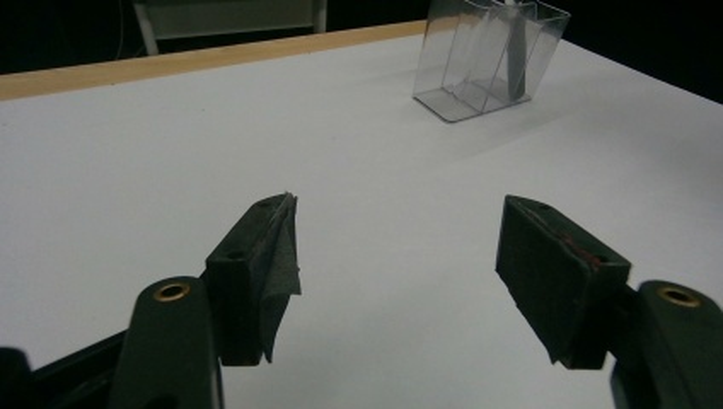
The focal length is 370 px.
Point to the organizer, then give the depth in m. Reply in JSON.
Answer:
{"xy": [486, 58], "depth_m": 0.310}

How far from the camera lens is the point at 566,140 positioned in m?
0.346

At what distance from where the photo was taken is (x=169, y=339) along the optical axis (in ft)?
0.183

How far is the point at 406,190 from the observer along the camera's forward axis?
271mm

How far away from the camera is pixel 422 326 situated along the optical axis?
0.635 ft

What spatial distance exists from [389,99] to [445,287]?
0.218m

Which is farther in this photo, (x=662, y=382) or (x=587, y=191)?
(x=587, y=191)

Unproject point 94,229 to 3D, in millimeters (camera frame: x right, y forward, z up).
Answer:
(-156, 215, -14)

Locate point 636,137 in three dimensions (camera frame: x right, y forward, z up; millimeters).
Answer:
(274, 366, 68)

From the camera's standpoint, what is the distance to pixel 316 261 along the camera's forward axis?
21.6 cm

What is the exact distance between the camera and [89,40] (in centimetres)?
136.5

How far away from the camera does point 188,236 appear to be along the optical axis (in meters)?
0.219

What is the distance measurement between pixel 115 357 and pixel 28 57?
1700 millimetres

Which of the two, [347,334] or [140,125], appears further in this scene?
[140,125]

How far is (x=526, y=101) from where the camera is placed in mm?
389

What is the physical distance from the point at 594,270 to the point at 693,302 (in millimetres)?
16

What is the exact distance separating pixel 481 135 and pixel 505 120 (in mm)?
45

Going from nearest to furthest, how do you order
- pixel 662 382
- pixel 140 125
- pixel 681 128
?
pixel 662 382, pixel 140 125, pixel 681 128
